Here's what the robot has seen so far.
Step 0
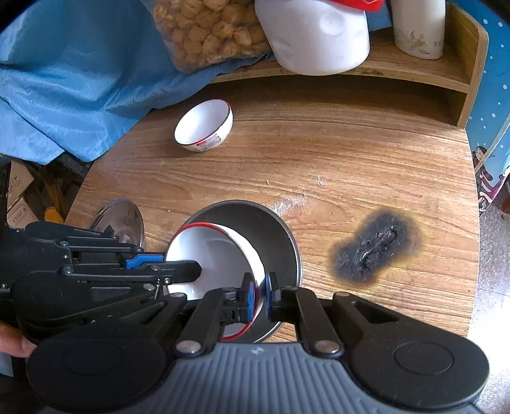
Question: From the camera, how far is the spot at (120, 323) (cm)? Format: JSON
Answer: {"estimate_cm": 6.1}

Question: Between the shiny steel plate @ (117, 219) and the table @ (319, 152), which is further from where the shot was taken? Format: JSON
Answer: {"estimate": "shiny steel plate"}

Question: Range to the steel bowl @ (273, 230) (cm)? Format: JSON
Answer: {"estimate_cm": 18.0}

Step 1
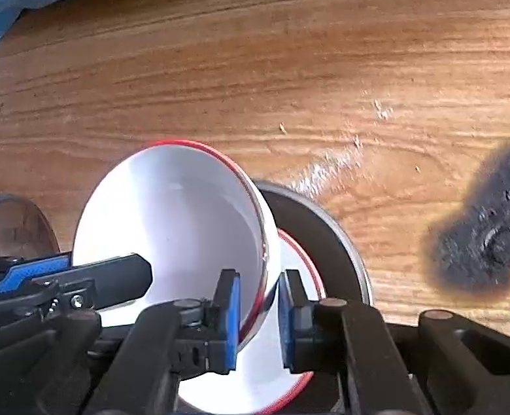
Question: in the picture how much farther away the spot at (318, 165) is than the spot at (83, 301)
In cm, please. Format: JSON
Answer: {"estimate_cm": 9.6}

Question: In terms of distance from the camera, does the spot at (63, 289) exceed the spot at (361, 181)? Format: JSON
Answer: {"estimate": false}

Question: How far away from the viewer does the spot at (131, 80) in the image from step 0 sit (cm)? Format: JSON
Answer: {"estimate_cm": 38.6}

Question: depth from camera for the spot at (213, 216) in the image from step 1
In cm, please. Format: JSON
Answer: {"estimate_cm": 17.1}

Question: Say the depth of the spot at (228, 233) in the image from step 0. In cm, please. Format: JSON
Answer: {"estimate_cm": 14.1}

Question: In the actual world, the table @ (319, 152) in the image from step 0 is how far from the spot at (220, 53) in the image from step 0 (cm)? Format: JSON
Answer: {"estimate_cm": 18.5}

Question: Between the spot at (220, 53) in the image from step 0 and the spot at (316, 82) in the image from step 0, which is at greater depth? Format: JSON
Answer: {"estimate": "spot at (316, 82) in the image from step 0"}

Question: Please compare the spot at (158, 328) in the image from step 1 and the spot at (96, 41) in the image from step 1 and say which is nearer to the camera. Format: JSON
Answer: {"estimate": "spot at (158, 328) in the image from step 1"}

